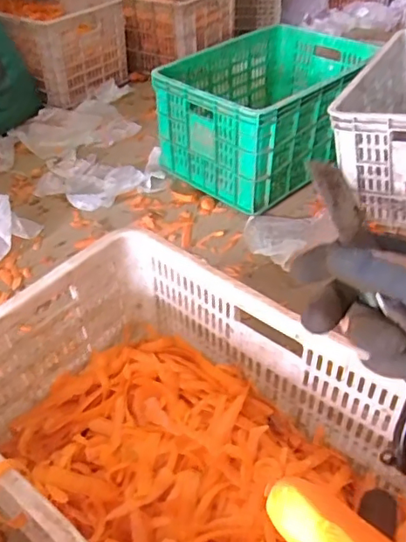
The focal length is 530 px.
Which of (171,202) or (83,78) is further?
(83,78)

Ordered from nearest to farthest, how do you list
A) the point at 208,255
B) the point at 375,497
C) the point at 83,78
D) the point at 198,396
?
the point at 375,497 → the point at 198,396 → the point at 208,255 → the point at 83,78

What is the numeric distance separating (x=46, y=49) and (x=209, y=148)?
0.71 m

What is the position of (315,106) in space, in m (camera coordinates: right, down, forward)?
(0.249, -0.368, 1.174)

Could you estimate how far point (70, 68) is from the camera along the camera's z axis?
1.62 meters

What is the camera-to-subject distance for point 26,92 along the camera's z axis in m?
1.51

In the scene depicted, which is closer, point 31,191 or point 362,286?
point 362,286

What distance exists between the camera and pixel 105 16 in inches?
65.47

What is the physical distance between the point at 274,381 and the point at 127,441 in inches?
8.30

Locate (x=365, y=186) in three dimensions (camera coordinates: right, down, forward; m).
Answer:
(0.334, -0.177, 1.106)

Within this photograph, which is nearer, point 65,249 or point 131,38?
point 65,249

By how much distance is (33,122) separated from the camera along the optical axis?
1.52 metres

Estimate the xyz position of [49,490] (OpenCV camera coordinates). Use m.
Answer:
(-0.190, 0.268, 0.660)

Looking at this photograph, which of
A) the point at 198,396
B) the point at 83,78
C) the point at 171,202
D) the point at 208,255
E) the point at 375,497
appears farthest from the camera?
the point at 83,78

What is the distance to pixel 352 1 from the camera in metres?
2.19

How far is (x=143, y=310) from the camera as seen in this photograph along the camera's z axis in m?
0.87

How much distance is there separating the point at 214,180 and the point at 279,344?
2.135ft

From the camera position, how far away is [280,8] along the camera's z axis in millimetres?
2100

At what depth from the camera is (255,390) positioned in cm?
75.7

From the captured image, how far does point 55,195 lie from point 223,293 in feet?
2.46

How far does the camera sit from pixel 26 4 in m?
1.77

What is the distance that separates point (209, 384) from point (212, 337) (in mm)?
65

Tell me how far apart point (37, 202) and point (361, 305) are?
1.08 m
